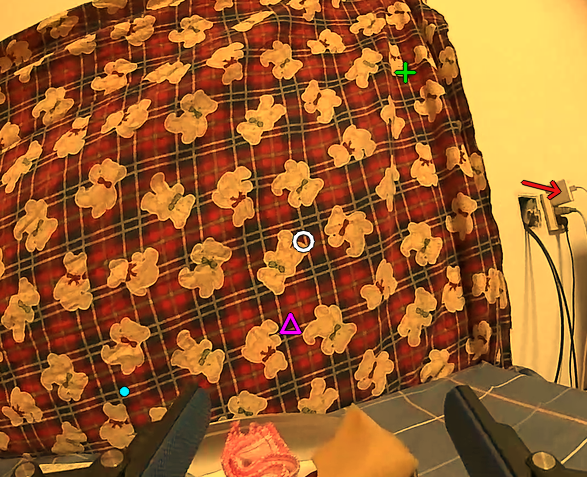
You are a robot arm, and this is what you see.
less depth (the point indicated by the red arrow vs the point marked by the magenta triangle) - The point marked by the magenta triangle.
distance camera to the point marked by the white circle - 48 cm.
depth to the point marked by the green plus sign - 57 cm.
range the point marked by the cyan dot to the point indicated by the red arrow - 90 cm.
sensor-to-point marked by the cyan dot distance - 38 cm.
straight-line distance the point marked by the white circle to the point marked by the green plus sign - 39 cm.
